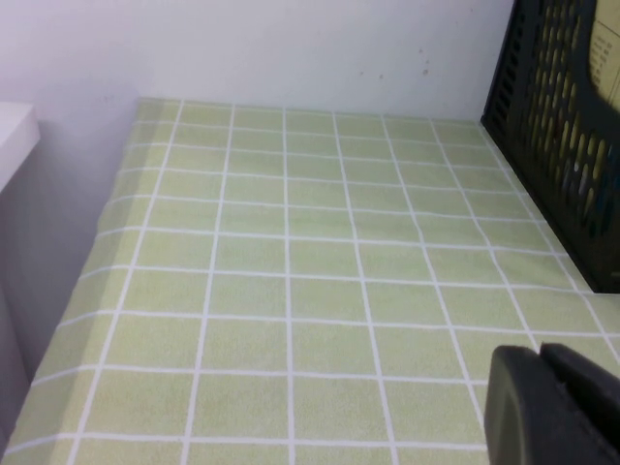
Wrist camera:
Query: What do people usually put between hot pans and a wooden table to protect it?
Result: A trivet or heatproof mat
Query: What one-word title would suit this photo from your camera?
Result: Grid
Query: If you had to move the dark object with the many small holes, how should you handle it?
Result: Grip its edge and lift gently
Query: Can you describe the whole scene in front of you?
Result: I'm looking at a pale green surface marked with white lines that form a grid, with a pale wall behind it. A dark, perforated object stands at the upper right, and part of a white object shows at the left edge. Dark gripper parts are visible at the lower right, and the middle of the surface is empty.
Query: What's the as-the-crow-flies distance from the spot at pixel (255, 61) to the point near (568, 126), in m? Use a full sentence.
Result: Measured in 3D, the distance from the spot at pixel (255, 61) to the point near (568, 126) is 0.292 m.
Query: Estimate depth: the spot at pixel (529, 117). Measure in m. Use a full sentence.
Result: The spot at pixel (529, 117) sits 0.517 m from the camera.
